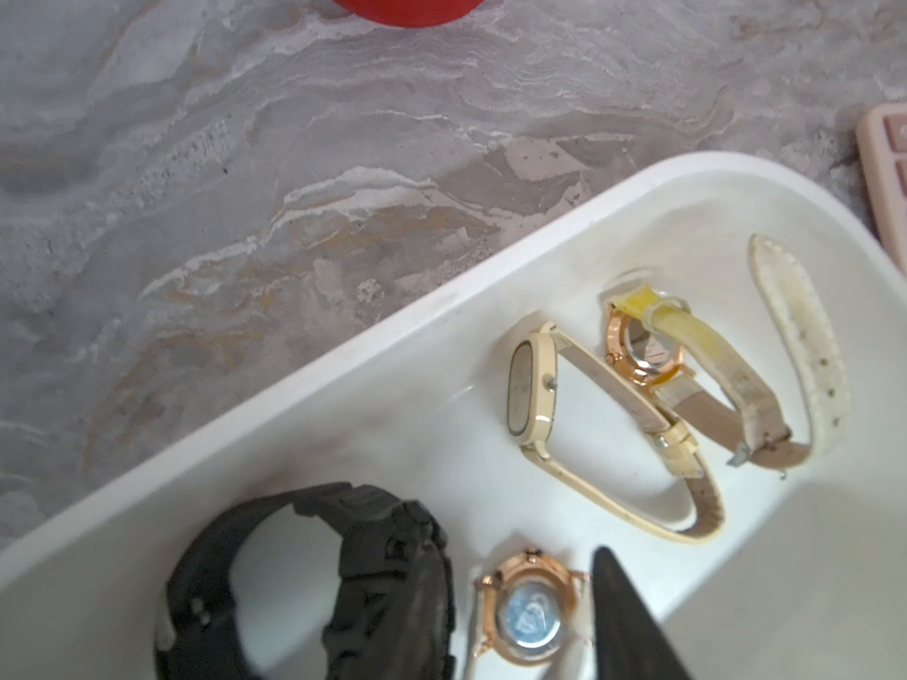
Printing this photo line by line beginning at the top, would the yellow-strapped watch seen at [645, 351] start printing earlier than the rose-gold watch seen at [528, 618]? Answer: yes
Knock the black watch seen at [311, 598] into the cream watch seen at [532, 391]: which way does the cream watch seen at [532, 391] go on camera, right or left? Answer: right
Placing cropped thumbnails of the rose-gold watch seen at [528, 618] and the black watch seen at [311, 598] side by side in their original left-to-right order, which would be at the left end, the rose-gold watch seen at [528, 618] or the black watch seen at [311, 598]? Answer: the black watch
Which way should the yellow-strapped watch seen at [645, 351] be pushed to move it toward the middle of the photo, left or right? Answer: left
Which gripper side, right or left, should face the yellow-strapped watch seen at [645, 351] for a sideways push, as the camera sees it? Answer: right
